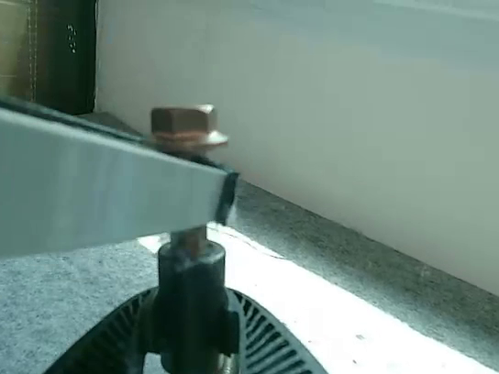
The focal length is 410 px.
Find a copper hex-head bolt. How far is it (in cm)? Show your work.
Location: (185, 130)
Edges: (152, 132), (216, 128)
Size in pixels = √((216 - 152)² + (132 - 128)²) = 64 px
Physical size ≈ 1.6 cm
Depth = focal length × physical size / size in pixels = 410 × 1.6 / 64 = 10.2 cm
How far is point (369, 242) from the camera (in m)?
0.486
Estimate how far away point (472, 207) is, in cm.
42.1
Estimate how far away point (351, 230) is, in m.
0.506
